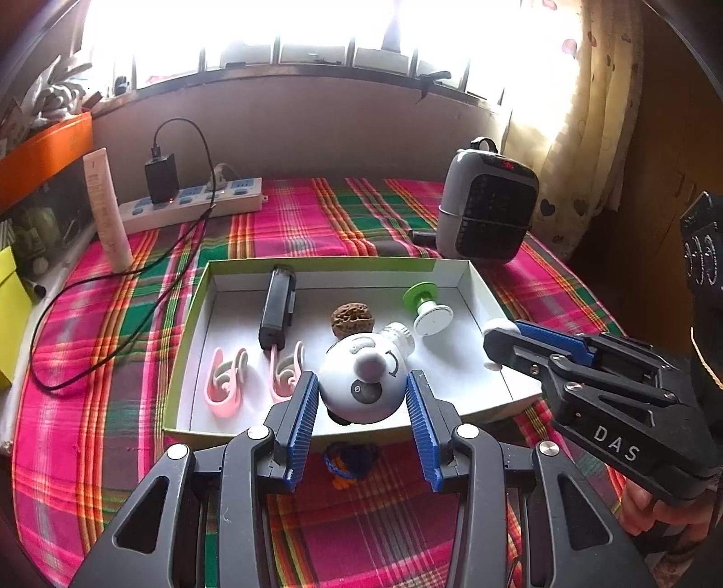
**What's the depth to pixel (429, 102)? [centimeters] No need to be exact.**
About 46 cm

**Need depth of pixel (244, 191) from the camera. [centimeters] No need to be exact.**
About 33 cm

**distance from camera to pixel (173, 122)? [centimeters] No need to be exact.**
About 32 cm

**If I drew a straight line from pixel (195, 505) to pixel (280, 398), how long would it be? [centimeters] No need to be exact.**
About 10 cm

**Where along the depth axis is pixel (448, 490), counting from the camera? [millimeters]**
About 64 mm

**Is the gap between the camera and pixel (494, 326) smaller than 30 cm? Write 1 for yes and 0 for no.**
1

